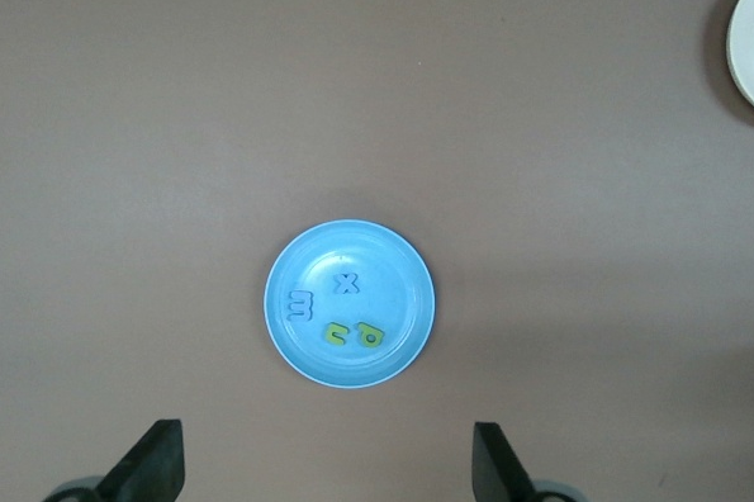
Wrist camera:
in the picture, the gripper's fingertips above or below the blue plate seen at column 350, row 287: Below.
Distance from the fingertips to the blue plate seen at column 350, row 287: 43.2 centimetres.
